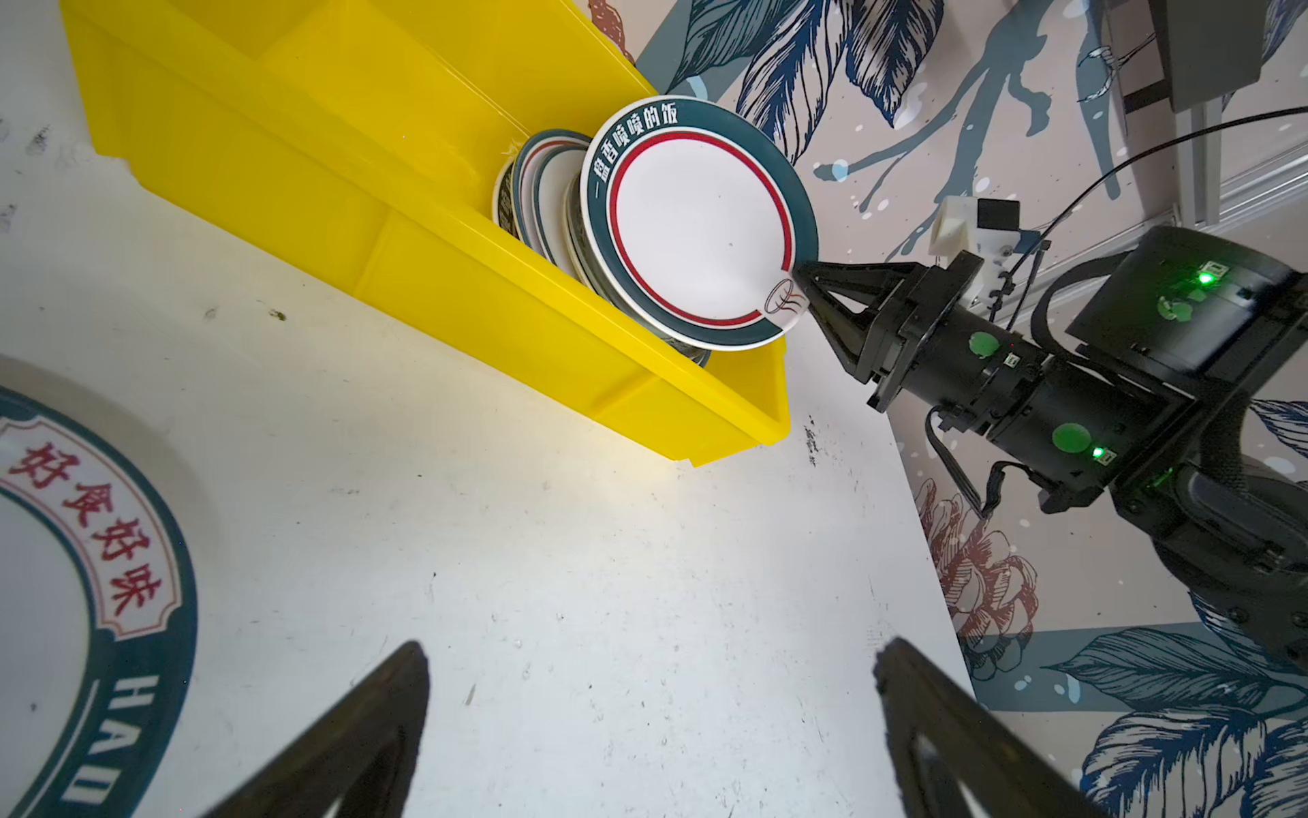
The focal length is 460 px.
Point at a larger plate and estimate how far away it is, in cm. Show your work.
Position in the image: (697, 211)
Opposite edges: (597, 138), (805, 309)
Size in pixels = sqrt((805 - 597)^2 + (309 - 138)^2) = 269 px
True size ≈ 18.4 cm
Depth = focal length * true size / size in pixels = 460 * 18.4 / 269 = 31.5 cm
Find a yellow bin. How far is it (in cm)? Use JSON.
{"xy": [324, 123], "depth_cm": 16.6}
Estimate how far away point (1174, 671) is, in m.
0.52
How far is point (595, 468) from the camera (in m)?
0.32
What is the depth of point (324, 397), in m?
0.22
